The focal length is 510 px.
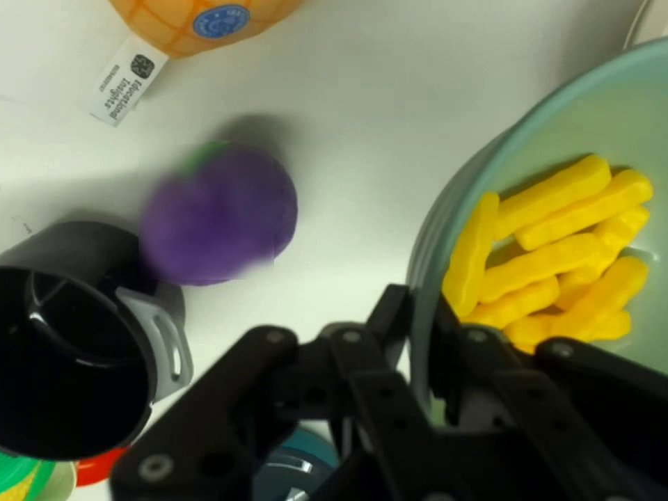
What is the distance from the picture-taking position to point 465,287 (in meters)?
0.201

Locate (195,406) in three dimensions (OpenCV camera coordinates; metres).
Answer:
(-0.028, 0.031, 0.100)

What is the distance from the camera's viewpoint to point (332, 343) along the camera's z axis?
123 millimetres

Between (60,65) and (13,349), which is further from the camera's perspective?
(13,349)

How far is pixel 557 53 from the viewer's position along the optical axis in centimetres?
28.3

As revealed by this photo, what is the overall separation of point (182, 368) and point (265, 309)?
8.8 centimetres

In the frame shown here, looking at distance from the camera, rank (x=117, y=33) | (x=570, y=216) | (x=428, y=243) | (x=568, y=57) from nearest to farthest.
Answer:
(x=428, y=243) → (x=570, y=216) → (x=117, y=33) → (x=568, y=57)

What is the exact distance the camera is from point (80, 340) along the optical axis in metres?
0.333

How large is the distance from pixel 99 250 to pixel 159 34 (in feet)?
0.388

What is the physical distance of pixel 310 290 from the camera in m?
0.331

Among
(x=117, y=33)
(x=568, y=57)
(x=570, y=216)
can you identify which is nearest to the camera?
(x=570, y=216)

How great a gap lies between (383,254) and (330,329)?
195 millimetres

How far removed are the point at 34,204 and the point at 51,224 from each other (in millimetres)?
15

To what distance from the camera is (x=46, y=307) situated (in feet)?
1.055

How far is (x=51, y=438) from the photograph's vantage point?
28.2 centimetres

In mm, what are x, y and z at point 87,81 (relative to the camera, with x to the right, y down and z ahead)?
(-134, -92, 270)

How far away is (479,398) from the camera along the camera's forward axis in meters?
0.111

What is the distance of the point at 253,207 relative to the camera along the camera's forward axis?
0.253m

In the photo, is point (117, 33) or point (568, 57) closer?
point (117, 33)

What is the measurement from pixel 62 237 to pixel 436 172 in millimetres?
214

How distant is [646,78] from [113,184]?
0.854 ft

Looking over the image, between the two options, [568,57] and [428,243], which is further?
[568,57]

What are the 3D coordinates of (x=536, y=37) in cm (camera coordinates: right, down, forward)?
(10.7, -11.4, 27.9)
